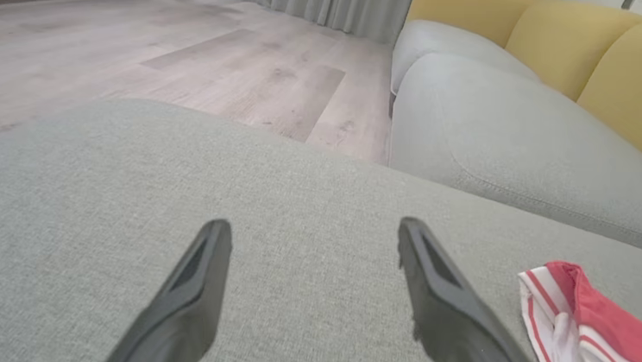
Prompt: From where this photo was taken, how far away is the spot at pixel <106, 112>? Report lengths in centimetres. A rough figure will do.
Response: 42 centimetres

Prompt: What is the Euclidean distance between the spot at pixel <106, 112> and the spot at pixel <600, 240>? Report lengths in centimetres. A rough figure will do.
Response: 53 centimetres

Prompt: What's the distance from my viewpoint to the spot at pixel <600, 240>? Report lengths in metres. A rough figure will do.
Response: 0.44 metres

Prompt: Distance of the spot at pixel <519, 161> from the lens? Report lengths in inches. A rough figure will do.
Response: 26 inches

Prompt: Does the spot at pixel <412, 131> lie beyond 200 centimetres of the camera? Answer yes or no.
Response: No

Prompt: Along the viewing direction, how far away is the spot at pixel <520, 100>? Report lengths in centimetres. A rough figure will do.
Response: 105 centimetres

